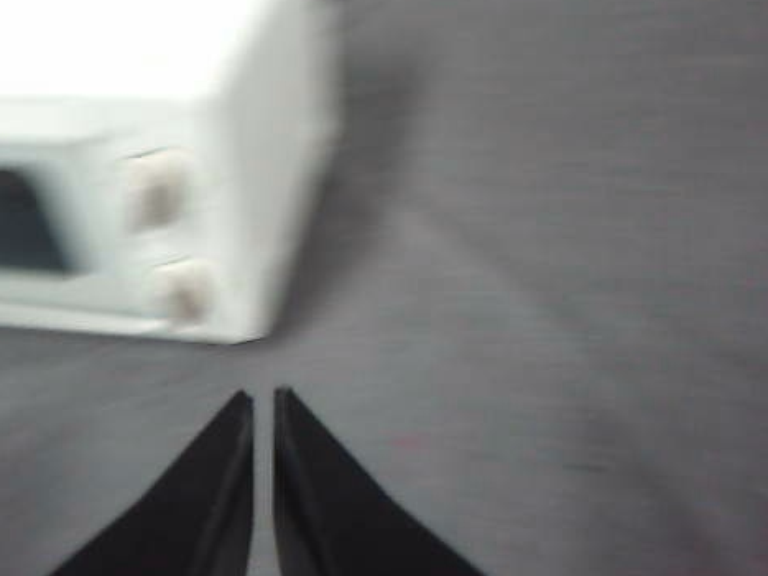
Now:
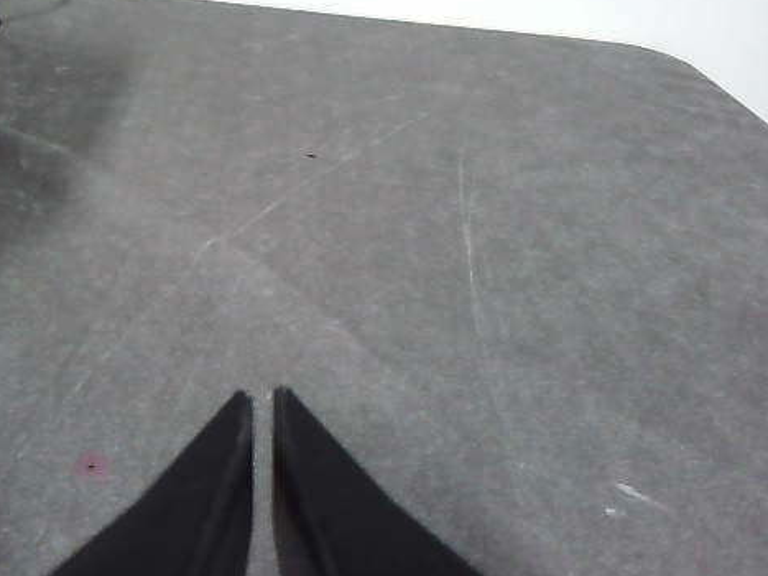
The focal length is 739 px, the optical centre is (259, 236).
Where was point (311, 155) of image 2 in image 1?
[568, 168]
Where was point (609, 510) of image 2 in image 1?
out of view
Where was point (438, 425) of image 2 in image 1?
[658, 426]
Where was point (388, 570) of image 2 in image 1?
on the gripper
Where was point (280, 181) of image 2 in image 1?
[539, 200]
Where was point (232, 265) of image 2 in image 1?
[501, 287]
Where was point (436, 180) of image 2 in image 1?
[685, 186]
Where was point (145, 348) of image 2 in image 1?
[441, 359]
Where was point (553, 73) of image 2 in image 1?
out of view
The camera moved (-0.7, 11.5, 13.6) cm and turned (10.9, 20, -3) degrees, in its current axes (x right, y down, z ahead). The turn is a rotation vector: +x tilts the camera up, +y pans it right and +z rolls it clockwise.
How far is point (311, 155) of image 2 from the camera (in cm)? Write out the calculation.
Same point in image 1: (568, 168)
Lens distortion: small
With the camera's turn undone = (568, 168) rotated by (-10.9, -20, 3) degrees = (293, 319)
Disparity in y = 319 - 155 = 164 px
Pixels from centre = 319 - 236 = 83 px
Depth = (focal length * move down - pixels from centre * move ahead) / disparity = (739 * 11.5 - 83 * 13.6) / 164 = (8498.5 - 1128.8) / 164 = 7369.7 / 164 = 44.9 cm
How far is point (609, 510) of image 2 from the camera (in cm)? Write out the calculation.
Same point in image 1: out of view, so can't triangulate
Estimated depth ≈ 25.7 cm
